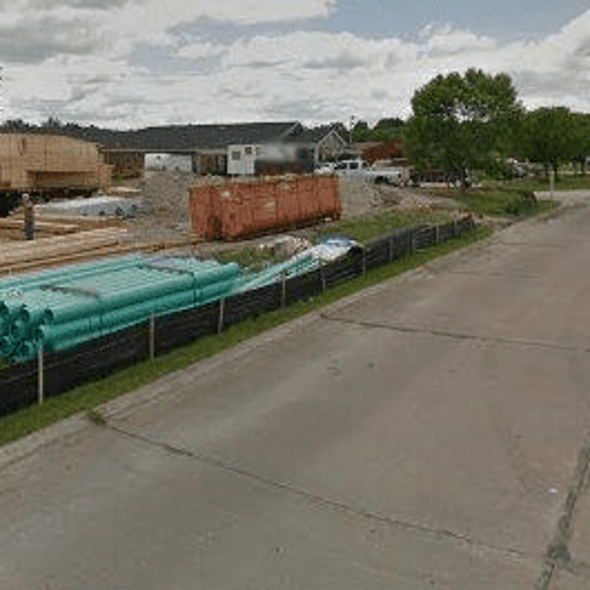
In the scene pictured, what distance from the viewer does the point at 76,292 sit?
10121 mm

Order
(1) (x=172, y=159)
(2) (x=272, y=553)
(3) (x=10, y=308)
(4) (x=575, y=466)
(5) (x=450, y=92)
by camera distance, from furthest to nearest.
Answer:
1. (1) (x=172, y=159)
2. (5) (x=450, y=92)
3. (3) (x=10, y=308)
4. (4) (x=575, y=466)
5. (2) (x=272, y=553)

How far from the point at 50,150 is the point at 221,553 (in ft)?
79.7

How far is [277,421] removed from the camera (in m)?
8.06

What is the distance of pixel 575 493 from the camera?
6.93 metres

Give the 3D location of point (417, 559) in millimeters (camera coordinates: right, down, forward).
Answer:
(818, 1876, 5720)

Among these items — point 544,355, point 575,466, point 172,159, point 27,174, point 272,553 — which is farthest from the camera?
point 172,159

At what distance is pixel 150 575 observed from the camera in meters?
5.19

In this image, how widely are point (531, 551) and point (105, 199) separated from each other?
24179 mm

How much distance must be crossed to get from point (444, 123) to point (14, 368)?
2938 cm

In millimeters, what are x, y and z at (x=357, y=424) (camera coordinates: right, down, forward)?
(598, 1341, 8130)

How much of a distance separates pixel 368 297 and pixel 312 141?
66052 millimetres

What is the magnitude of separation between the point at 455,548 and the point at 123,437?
11.2 feet

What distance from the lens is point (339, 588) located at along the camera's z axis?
5272 mm

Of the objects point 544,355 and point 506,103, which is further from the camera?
point 506,103

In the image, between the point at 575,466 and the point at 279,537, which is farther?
the point at 575,466

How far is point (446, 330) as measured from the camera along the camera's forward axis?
12.1m

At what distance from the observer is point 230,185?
2149cm

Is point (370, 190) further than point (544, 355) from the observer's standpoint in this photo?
Yes

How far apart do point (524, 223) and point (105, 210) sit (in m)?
16.9

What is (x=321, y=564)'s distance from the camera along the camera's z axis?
18.2ft

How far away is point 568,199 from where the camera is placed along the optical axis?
1641 inches

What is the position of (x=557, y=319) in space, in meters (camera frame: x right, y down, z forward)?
(4.44, 0.23, 13.07)
